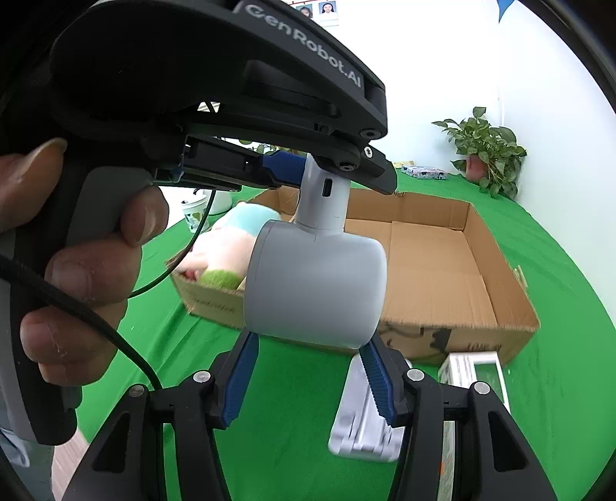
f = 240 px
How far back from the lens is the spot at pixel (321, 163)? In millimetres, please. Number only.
91
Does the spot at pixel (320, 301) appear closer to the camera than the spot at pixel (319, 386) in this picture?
yes
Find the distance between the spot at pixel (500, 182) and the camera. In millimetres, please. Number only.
743
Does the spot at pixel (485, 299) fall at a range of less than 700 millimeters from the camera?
yes
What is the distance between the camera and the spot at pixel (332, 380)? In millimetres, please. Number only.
229
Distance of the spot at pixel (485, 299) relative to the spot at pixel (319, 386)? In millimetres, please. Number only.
275
